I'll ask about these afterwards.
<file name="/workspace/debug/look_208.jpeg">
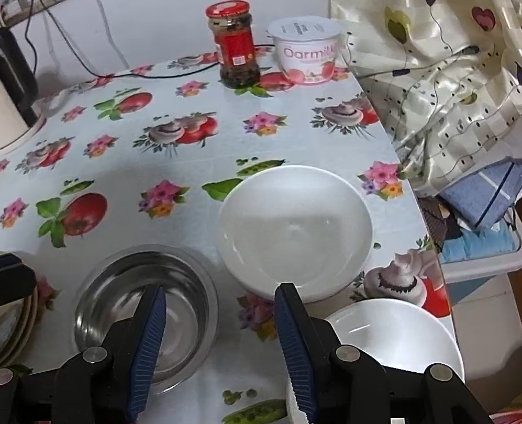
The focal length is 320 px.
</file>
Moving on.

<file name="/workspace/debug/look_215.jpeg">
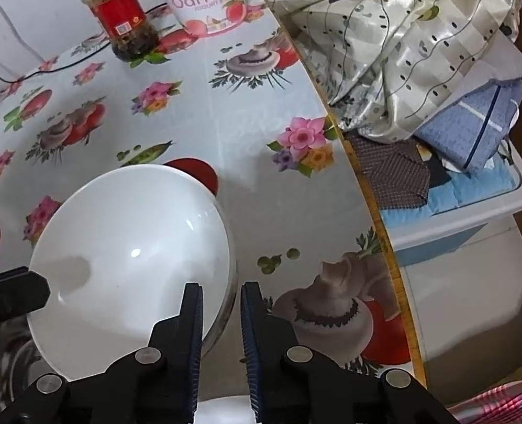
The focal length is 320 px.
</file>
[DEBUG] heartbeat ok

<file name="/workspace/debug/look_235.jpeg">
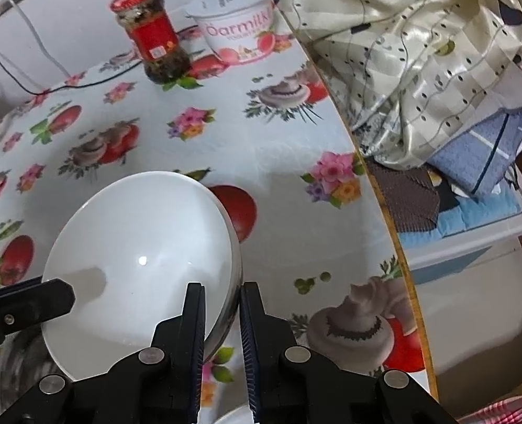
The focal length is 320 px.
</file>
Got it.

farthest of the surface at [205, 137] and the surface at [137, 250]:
the surface at [205, 137]
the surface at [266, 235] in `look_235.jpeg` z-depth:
24.5 centimeters
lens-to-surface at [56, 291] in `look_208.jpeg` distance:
28.3 centimeters
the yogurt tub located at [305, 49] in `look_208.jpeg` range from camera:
42.2 centimeters
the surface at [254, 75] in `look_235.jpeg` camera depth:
37.0 centimeters
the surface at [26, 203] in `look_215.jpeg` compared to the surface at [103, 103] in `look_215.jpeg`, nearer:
the surface at [26, 203] in `look_215.jpeg`
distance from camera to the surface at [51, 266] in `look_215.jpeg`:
14.4 centimeters
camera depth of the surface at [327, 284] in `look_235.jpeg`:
21.4 centimeters
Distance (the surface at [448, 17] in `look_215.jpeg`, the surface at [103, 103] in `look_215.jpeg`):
43.8 centimeters
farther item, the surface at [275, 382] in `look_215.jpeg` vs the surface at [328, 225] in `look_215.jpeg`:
the surface at [328, 225] in `look_215.jpeg`
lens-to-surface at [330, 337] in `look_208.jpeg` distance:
9.3 centimeters
